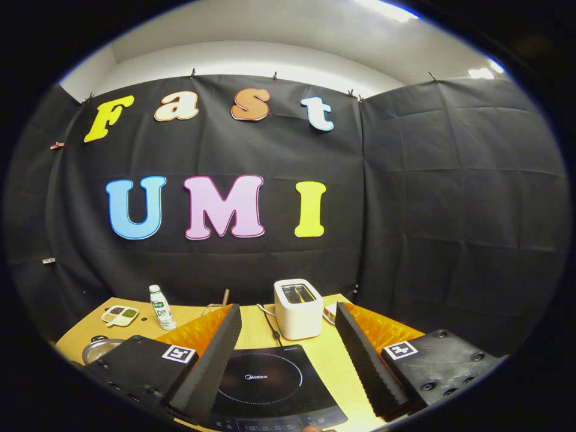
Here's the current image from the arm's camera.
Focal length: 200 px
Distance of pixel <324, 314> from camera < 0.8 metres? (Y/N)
Y
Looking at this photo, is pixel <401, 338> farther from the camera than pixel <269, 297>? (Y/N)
N
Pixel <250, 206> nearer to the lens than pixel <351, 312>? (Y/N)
N
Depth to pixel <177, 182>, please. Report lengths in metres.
0.805 metres
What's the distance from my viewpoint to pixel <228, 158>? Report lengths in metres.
0.880 metres
